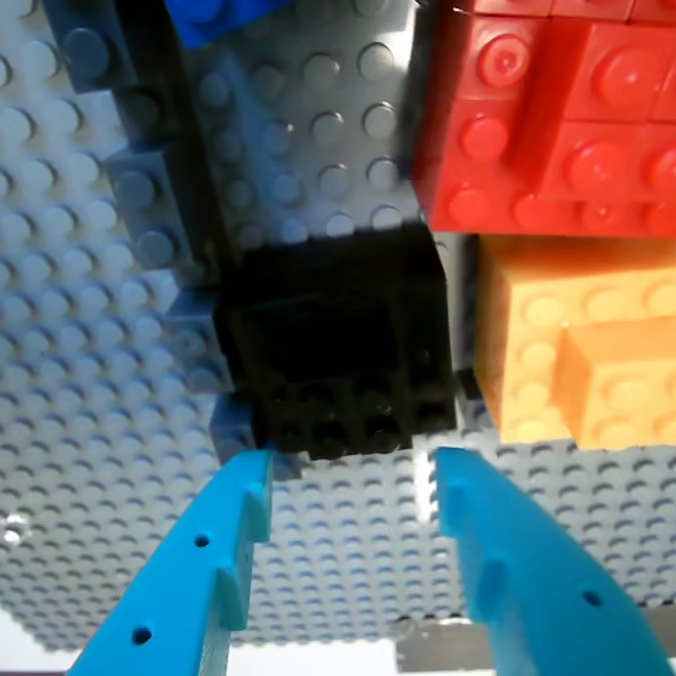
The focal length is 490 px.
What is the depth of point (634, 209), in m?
0.060
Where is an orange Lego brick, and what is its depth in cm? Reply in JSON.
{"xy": [635, 383], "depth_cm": 6.4}
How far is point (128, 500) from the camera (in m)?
0.129
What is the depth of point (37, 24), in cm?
7.1
